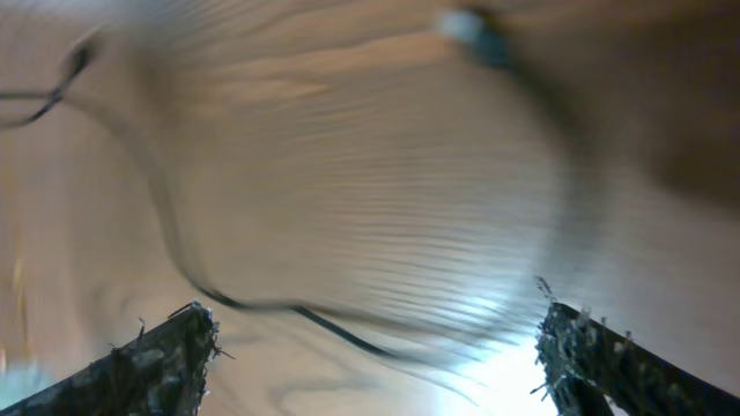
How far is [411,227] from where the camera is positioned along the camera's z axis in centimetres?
20.3

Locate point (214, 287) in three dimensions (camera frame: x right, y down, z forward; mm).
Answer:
(-135, 72, 331)

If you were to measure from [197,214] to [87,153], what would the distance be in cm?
29.1

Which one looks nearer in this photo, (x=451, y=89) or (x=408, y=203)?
(x=451, y=89)

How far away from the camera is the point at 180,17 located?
329 mm

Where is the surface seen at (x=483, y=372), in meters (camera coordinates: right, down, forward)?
(0.058, 0.082, 0.184)

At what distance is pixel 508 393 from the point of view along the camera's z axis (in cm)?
17.7

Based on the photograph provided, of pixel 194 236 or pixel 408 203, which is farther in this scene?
pixel 194 236

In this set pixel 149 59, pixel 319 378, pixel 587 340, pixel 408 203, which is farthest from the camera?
pixel 149 59

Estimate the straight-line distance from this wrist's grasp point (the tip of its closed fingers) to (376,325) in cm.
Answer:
13.3

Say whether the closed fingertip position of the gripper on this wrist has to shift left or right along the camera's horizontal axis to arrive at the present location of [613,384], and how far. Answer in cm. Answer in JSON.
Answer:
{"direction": "right", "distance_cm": 4.7}

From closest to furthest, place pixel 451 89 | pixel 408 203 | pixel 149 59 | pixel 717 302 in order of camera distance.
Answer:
pixel 717 302 → pixel 451 89 → pixel 408 203 → pixel 149 59

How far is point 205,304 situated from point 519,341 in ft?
0.918

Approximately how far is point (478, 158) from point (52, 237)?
0.767 metres

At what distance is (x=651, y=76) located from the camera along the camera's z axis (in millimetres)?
135

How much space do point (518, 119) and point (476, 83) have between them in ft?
0.086

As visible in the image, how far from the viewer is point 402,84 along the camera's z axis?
198mm

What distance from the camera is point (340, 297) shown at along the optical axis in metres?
0.239

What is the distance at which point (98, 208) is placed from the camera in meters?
0.495

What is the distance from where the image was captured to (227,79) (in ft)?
0.965

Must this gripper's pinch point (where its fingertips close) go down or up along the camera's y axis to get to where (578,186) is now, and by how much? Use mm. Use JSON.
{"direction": "up", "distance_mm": 43}

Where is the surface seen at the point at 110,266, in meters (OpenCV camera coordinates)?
(-0.335, 0.079, 0.487)

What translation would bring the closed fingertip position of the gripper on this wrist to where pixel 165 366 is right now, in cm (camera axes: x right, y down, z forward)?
(-4.7, 0.3, -0.8)

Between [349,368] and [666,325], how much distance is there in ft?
0.556

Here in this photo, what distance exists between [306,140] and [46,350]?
854mm

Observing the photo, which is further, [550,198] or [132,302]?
[132,302]

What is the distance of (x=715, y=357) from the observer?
0.430ft
